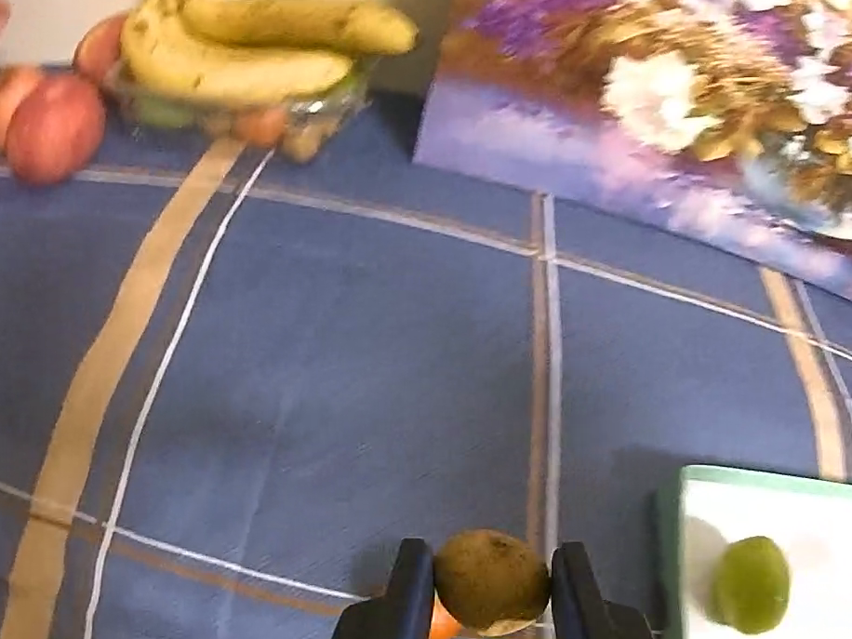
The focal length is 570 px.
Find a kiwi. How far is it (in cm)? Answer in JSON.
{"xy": [493, 581], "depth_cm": 11.6}
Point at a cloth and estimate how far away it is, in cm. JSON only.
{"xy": [310, 347], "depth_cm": 27.9}
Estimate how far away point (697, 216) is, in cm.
40.2
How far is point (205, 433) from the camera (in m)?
0.24
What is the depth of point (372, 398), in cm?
27.4
